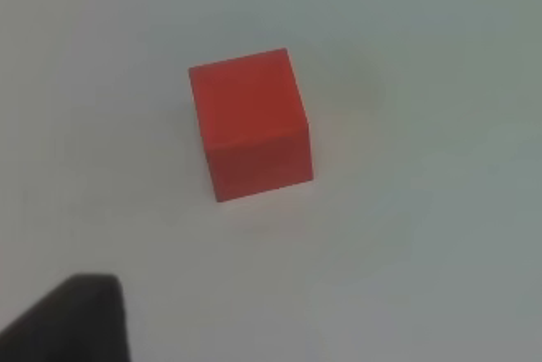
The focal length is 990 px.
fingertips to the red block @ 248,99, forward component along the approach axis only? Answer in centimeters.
Roughly 24.8cm ahead of the tips.

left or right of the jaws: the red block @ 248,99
Left.

